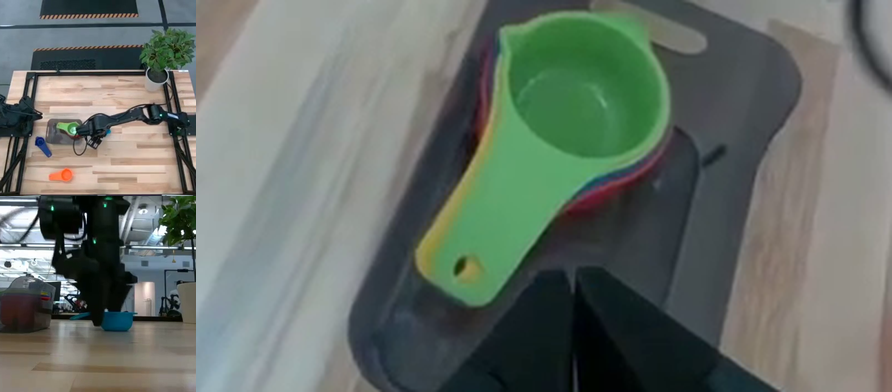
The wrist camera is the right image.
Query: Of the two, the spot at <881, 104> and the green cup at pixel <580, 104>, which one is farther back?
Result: the spot at <881, 104>
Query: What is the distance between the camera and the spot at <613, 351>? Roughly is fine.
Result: 82 millimetres
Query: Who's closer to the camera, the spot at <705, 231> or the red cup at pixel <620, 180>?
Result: the red cup at pixel <620, 180>
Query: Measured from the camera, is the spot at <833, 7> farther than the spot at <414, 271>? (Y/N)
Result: Y
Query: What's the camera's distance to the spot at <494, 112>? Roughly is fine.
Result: 290 millimetres
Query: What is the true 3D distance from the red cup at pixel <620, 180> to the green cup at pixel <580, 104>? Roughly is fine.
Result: 50 millimetres
